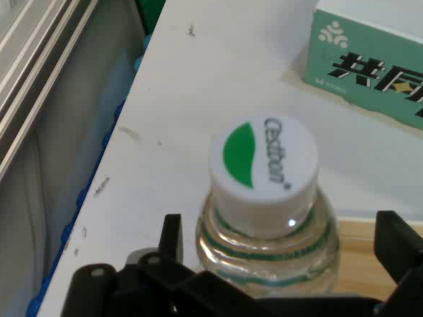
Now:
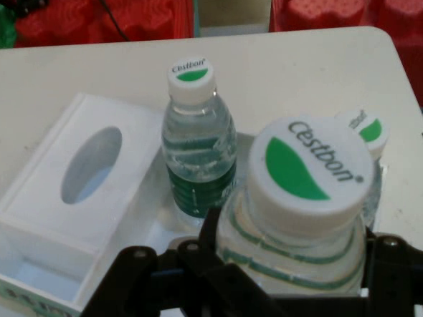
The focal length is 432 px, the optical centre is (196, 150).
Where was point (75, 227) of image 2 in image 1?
out of view
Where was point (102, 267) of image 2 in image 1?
out of view
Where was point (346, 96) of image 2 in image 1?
out of view
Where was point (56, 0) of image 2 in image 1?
out of view
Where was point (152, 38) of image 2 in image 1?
out of view
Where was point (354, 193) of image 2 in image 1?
moved
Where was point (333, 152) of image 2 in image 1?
moved
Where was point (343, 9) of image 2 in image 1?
out of view
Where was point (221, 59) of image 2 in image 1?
out of view
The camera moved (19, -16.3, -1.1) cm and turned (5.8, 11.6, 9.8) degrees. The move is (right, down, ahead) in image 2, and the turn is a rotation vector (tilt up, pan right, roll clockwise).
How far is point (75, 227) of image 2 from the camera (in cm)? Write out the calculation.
Match in image 1: out of view, so can't triangulate
Depth by eye ≈ 35.4 cm
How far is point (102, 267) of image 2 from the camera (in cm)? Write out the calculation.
Match in image 1: out of view, so can't triangulate
Depth by eye ≈ 34.3 cm
